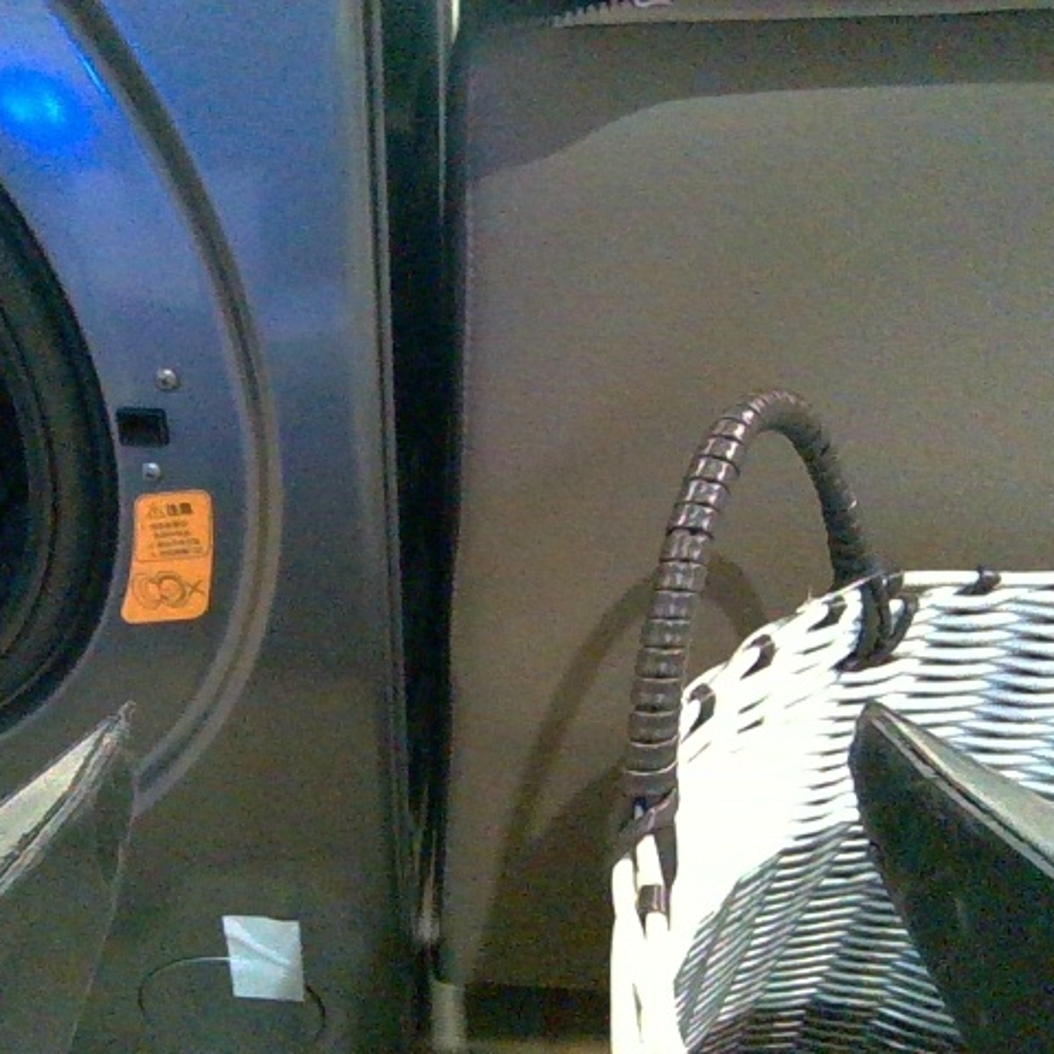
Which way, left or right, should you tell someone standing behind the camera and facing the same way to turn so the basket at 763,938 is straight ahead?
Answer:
right
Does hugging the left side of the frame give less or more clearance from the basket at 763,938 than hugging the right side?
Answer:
more
